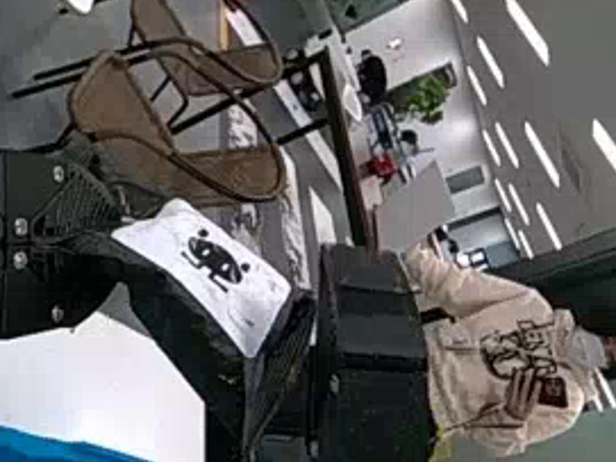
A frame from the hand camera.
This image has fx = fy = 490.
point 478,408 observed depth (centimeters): 150.4
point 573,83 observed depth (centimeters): 530.9
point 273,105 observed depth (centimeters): 489.9
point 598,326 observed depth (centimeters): 158.4
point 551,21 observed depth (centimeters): 527.1
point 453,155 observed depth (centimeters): 1078.4
